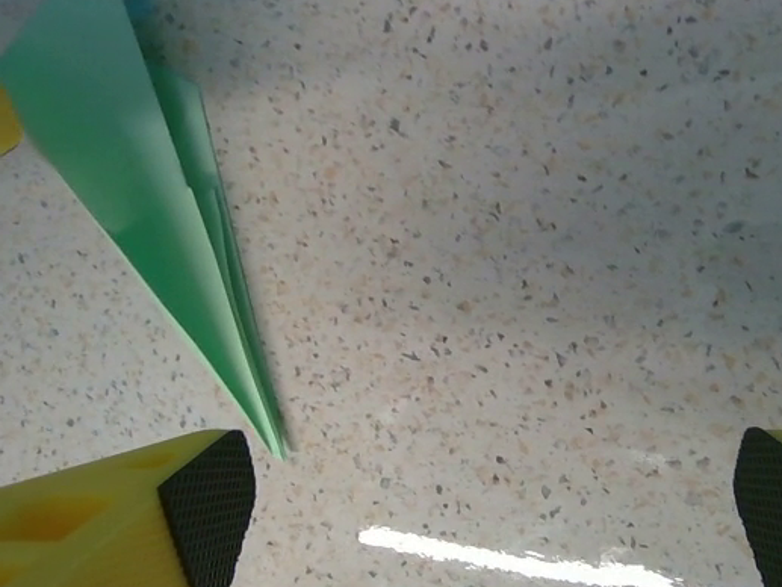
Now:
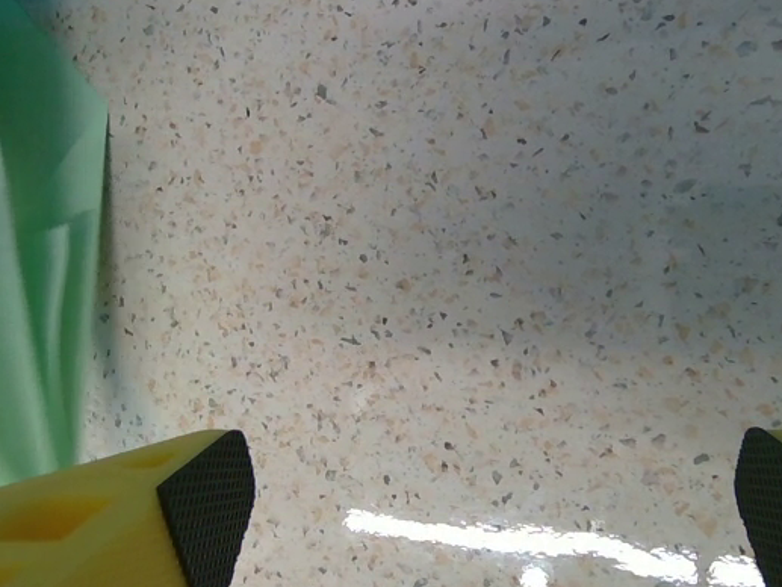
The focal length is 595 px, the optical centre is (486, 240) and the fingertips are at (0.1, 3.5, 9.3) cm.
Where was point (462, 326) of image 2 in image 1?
[518, 347]
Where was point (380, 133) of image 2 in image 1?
[448, 165]
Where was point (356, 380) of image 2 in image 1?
[414, 393]
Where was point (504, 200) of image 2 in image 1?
[563, 232]
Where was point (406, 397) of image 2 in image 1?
[461, 411]
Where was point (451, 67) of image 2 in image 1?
[518, 108]
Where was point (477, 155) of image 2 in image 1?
[539, 189]
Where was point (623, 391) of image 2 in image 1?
[671, 415]
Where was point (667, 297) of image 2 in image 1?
[715, 328]
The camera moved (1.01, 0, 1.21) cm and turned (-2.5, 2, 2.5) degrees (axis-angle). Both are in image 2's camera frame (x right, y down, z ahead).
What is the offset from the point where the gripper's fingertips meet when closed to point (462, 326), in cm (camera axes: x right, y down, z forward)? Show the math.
Same point in image 1: (518, 347)
Lens distortion: small
Without the rotation = (518, 347) rotated by (2.5, -2, -2.5) degrees = (501, 319)
Disparity in x = 501 − 462 = 39 px
Pixels from centre = 501 − 486 = 15 px
Depth = (focal length × move right − pixels from centre × move ahead) ÷ disparity = (595 × 1.01 − 15 × 1.21) ÷ 39 = (600.95 − 18.15) ÷ 39 = 582.8 ÷ 39 = 14.9 cm
Right of the camera = (x − centre x) × depth ÷ focal length = (462 − 486) × 14.9 ÷ 595 = -0.6 cm
Down from the camera = (y − centre y) × depth ÷ focal length = (326 − 240) × 14.9 ÷ 595 = 2.2 cm
Offset = (right, down, depth) − fingertips = (-0.6, 2.2, 14.9) − (0.1, 3.5, 9.3) = (-0.7, -1.3, 5.6) cm
Would closing now pinch that exact spot? no
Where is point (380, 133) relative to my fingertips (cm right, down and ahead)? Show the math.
Same point in image 1: (448, 165)
Lens distortion: small
Without the rotation = (448, 165) rotated by (2.5, -2, -2.5) degrees = (423, 140)
Disparity in x = 423 − 380 = 43 px
Pixels from centre = 423 − 486 = -63 px
Depth = (focal length × move right − pixels from centre × move ahead) ÷ disparity = (595 × 1.01 − (-63) × 1.21) ÷ 43 = (600.95 − (-76.23)) ÷ 43 = 677.18 ÷ 43 = 15.7 cm
Right of the camera = (x − centre x) × depth ÷ focal length = (380 − 486) × 15.7 ÷ 595 = -2.8 cm
Down from the camera = (y − centre y) × depth ÷ focal length = (133 − 240) × 15.7 ÷ 595 = -2.8 cm
Offset = (right, down, depth) − fingertips = (-2.8, -2.8, 15.7) − (0.1, 3.5, 9.3) = (-2.9, -6.3, 6.4) cm
Would closing now pinch that exact spot? no
